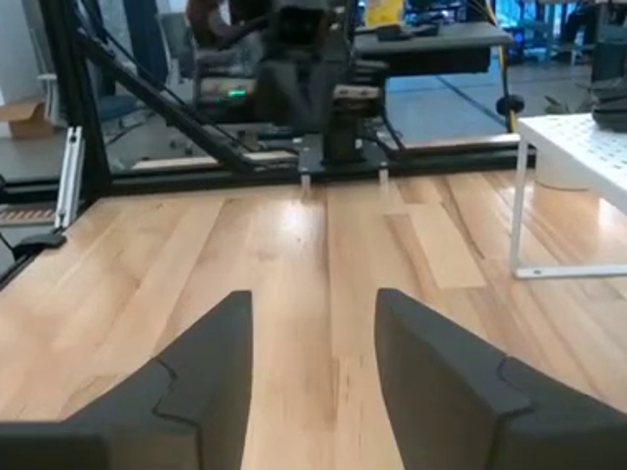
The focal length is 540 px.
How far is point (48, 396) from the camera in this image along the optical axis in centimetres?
36.5

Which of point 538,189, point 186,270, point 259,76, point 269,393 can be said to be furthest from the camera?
point 538,189

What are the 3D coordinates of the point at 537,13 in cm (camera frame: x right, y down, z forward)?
(199.5, -199.1, 490.5)

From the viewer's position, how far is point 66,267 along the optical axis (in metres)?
0.555

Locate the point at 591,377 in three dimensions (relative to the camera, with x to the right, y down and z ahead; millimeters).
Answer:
(180, 93, 365)

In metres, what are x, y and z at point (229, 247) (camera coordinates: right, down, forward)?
(-0.093, 0.013, 0.576)

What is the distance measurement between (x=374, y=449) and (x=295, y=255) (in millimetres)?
262

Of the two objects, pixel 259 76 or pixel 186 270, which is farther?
pixel 186 270

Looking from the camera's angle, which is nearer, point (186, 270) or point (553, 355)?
point (553, 355)

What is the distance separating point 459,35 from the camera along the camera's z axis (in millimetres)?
1043

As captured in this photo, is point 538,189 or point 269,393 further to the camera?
point 538,189

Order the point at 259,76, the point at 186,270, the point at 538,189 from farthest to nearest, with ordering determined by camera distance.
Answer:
the point at 538,189, the point at 186,270, the point at 259,76

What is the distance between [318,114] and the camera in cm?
48.1

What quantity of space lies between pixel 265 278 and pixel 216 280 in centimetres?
4.9

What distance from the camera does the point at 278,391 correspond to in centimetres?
36.2

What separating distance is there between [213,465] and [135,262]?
1.715 feet

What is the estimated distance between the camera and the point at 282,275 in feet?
1.674

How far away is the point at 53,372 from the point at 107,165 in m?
0.432

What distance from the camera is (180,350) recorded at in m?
0.074

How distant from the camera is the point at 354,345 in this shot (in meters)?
0.405

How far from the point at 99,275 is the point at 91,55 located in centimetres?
33.2

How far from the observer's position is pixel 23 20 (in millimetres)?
4744

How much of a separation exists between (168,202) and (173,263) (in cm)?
19.5
